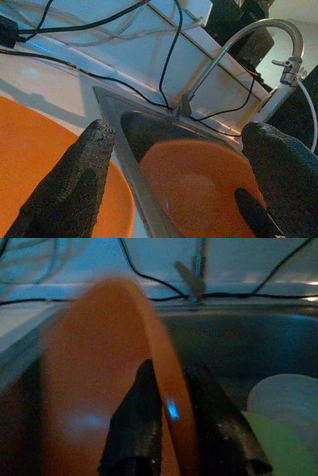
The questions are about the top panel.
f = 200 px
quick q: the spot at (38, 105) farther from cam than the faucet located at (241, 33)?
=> no
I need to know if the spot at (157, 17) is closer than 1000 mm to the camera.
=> yes
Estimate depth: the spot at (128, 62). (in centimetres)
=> 47.6 cm
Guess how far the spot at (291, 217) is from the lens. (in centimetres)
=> 6.7 cm
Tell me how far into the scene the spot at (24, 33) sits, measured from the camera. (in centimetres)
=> 32.8 cm
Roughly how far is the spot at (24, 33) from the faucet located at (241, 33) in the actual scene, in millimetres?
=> 453 mm
